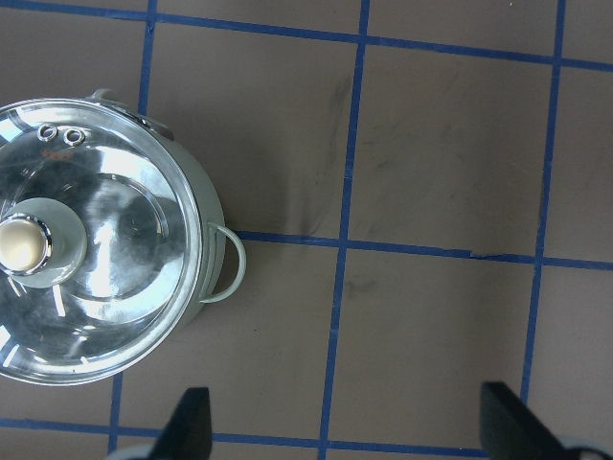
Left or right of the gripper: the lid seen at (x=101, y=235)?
Left.

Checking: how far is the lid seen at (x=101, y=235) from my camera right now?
Approx. 15.5 in.

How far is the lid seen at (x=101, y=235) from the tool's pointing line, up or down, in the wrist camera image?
Up by 1.2 in.

